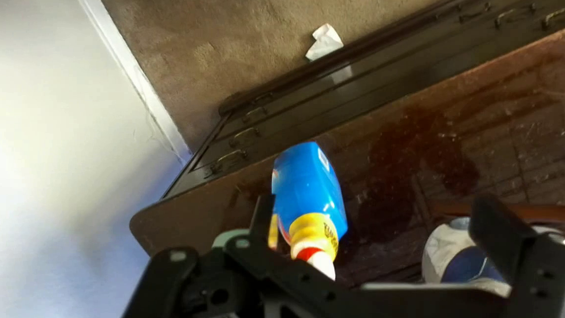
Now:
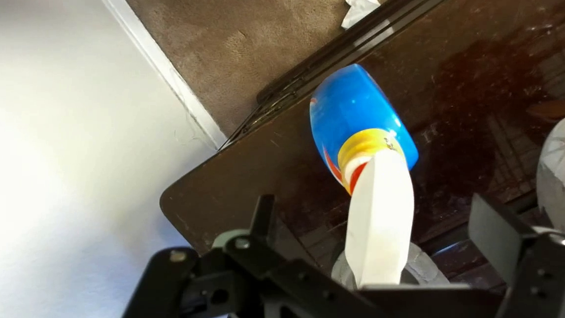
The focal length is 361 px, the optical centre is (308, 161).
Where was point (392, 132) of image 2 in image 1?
[330, 215]
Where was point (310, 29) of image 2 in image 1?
[276, 53]
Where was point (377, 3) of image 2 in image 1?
[340, 42]
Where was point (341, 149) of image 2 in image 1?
[292, 224]
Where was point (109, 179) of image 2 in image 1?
[69, 181]
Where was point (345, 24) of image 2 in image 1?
[309, 55]
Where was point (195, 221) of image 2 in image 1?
[160, 242]
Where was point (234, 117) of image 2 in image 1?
[193, 121]
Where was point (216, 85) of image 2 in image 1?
[179, 89]
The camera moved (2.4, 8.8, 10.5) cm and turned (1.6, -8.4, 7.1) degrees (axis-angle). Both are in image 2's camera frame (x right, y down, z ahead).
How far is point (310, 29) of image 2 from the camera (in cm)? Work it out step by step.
Same point in image 1: (276, 53)
Lens distortion: small
With the camera's turn undone = (276, 53) rotated by (-1.6, 8.4, -7.1) degrees = (317, 66)
Parallax in y = 66 - 29 = 37 px
Pixels from centre = 66 - 161 = -95 px
Depth = (focal length * move down - pixels from centre * move ahead) / parallax = (361 * 8.8 - (-95) * 10.5) / 37 = (3176.8 - (-997.5)) / 37 = 4174.3 / 37 = 112.8 cm
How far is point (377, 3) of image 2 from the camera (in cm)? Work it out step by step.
Same point in image 1: (340, 42)
Lens distortion: small
With the camera's turn undone = (340, 42) rotated by (-1.6, 8.4, -7.1) degrees = (379, 44)
Parallax in y = 44 - 3 = 41 px
Pixels from centre = 44 - 161 = -117 px
Depth = (focal length * move down - pixels from centre * move ahead) / parallax = (361 * 8.8 - (-117) * 10.5) / 41 = (3176.8 - (-1228.5)) / 41 = 4405.3 / 41 = 107.4 cm
